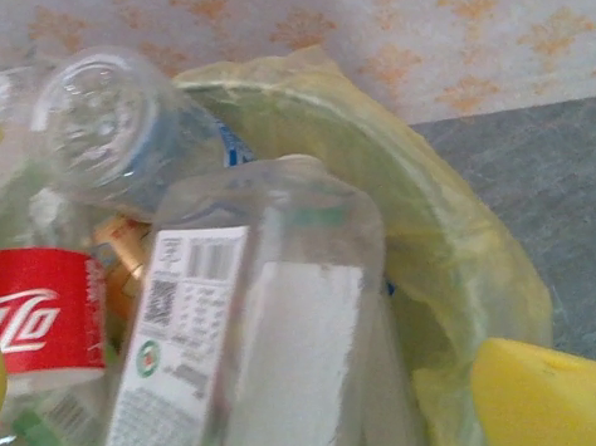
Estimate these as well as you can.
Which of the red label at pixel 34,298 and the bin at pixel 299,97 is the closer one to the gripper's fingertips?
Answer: The red label
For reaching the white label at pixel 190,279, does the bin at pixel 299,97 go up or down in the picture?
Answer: Down
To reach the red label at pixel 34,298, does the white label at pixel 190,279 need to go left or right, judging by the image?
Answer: Left
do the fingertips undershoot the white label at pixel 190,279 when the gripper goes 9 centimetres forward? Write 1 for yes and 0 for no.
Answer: 0
